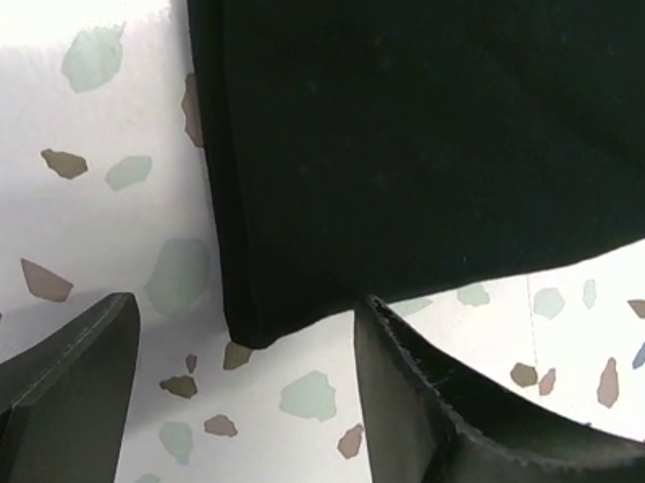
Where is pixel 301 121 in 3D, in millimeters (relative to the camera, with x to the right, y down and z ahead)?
(-5, -30, 158)

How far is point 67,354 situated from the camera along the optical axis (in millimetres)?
101

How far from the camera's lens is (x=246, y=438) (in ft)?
0.58

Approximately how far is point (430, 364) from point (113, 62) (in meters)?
0.10

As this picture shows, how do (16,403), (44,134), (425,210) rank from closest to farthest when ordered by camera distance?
(16,403) < (44,134) < (425,210)

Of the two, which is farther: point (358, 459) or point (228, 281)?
point (358, 459)

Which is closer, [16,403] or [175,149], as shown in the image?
[16,403]

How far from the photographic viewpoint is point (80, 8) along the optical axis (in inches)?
5.26

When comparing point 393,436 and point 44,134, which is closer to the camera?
point 393,436

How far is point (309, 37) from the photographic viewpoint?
0.15 m

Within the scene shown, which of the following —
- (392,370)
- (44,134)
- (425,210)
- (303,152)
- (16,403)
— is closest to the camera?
(16,403)

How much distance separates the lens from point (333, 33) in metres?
0.16

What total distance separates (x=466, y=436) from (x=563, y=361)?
0.18 meters

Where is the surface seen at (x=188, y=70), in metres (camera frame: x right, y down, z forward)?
(-0.032, -0.041, 0.148)

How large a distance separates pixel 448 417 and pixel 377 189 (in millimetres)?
99

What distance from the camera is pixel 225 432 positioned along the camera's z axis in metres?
0.17

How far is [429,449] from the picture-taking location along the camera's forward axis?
8.4 centimetres

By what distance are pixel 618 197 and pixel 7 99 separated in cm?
19.1

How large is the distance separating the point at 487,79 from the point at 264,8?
7.1 centimetres

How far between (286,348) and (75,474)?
84 millimetres

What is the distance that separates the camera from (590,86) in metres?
0.20

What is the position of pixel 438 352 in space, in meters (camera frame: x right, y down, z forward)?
(0.019, 0.018, 0.107)

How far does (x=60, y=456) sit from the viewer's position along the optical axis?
9.3cm
